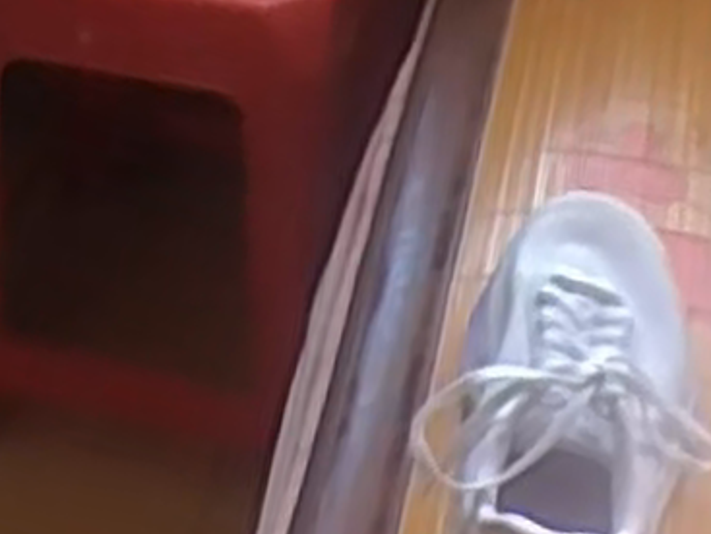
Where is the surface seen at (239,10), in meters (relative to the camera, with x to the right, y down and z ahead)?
(-0.083, -0.184, 1.110)

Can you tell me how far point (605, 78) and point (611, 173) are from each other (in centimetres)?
10.1

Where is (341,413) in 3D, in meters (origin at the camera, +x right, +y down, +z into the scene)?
(-0.007, 0.072, 0.763)

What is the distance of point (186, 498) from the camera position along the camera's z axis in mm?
1501

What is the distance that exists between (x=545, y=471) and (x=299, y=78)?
0.566 m

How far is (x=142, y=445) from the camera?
1501 millimetres

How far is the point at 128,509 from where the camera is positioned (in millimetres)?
1488

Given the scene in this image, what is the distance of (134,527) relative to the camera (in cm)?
148.6

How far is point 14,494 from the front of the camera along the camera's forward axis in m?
1.451

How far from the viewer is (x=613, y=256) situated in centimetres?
73.0

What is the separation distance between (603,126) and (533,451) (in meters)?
0.361

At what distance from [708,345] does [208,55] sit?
0.483 metres

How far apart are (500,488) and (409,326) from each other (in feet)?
0.706

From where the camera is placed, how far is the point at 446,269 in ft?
2.708

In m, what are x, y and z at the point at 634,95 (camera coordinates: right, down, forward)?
(0.163, -0.100, 0.929)

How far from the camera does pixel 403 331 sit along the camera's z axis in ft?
2.607

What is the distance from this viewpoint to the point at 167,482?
4.926 feet

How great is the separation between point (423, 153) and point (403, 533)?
0.972 feet
